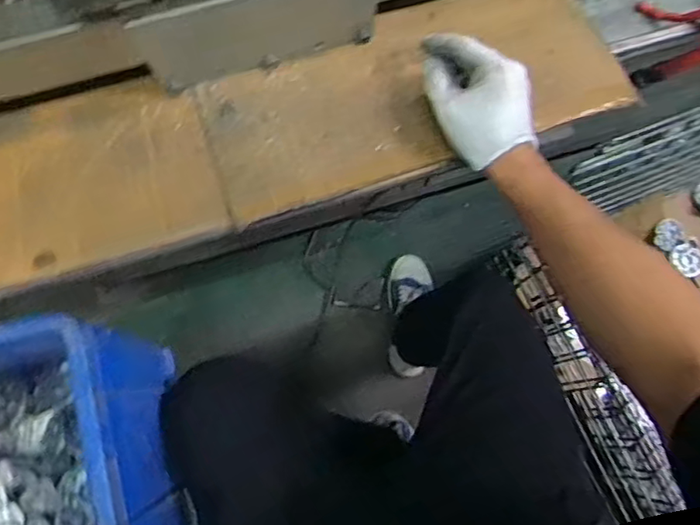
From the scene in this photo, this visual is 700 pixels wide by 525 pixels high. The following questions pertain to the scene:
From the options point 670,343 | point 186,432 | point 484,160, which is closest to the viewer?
point 670,343

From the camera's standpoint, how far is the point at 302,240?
1.260 m

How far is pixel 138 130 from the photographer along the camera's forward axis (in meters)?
0.566

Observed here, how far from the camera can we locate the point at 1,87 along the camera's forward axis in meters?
0.585

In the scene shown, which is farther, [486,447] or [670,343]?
[486,447]

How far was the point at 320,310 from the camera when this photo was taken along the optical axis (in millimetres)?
1304

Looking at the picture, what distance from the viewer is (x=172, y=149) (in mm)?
553

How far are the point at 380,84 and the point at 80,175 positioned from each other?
296 mm

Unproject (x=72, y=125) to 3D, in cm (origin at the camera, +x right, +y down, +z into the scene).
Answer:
(-26.7, -13.2, 57.4)

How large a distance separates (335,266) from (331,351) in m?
0.201

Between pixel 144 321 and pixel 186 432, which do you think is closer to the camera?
pixel 186 432

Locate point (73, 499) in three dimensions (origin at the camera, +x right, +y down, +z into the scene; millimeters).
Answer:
(-275, 236, 592)

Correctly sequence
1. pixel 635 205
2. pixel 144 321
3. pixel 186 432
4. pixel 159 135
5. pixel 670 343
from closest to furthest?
pixel 670 343 < pixel 159 135 < pixel 186 432 < pixel 635 205 < pixel 144 321

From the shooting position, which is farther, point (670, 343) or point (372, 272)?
point (372, 272)

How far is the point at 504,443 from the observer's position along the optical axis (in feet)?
2.683

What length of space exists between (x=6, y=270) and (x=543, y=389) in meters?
0.663

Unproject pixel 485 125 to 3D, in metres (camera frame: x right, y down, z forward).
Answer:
(0.116, -0.117, 0.496)

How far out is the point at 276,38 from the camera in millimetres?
589

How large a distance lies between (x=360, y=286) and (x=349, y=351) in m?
0.156

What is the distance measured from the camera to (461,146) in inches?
19.96

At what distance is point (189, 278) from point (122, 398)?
2.139 ft

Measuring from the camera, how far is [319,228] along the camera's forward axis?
124.1 centimetres

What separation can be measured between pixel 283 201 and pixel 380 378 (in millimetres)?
873
